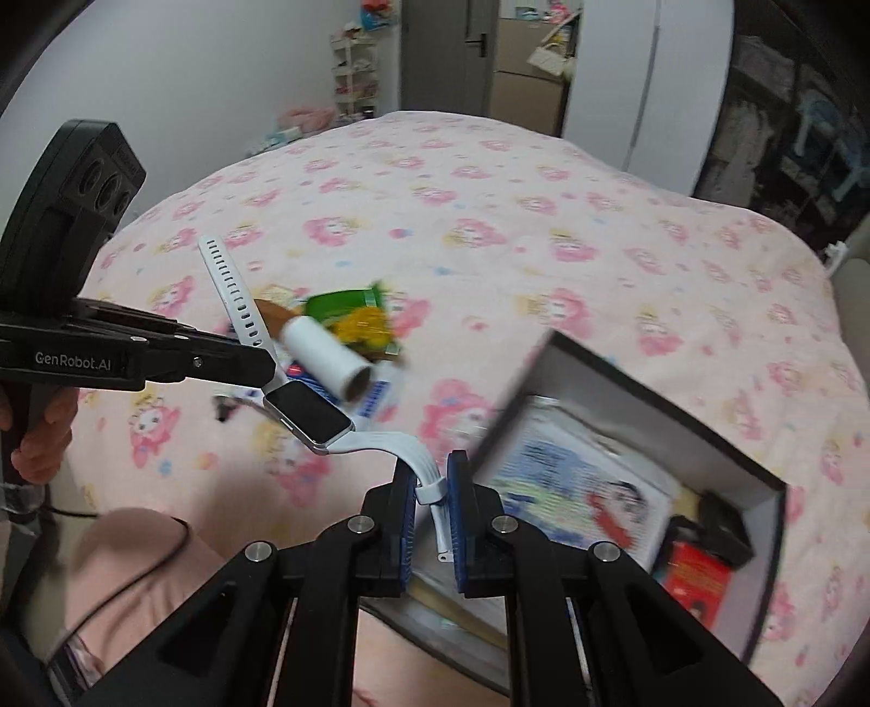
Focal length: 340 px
- Ignore everything else; how wide is the white paper roll? [m]
- 0.044 m
